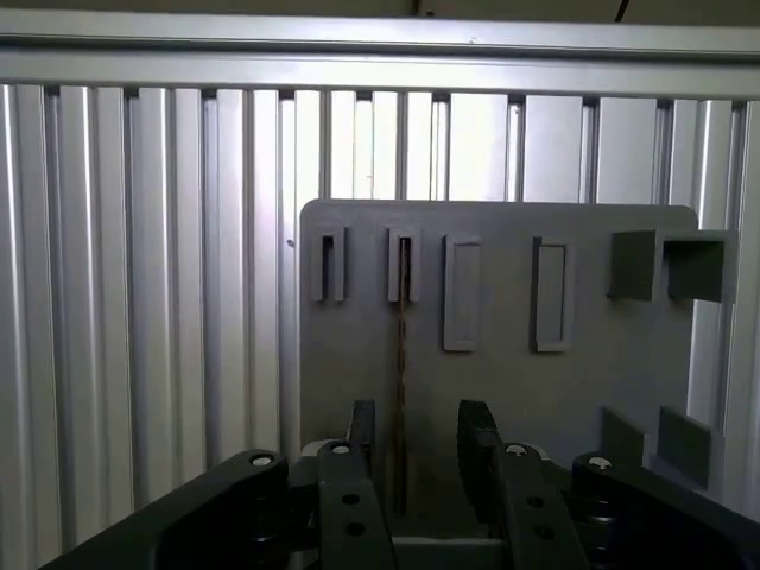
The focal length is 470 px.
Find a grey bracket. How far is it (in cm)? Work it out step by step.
Pixel: (552, 296)
Opposite edges: (552, 239), (552, 352)
Apparent span = 352 - 239 = 113 px
True span ≈ 5.7 cm
Depth = focal length × true span / apparent span = 470 × 5.7 / 113 = 23.7 cm
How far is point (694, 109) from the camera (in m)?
0.24
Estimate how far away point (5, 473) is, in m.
0.25
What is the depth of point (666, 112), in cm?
24.6
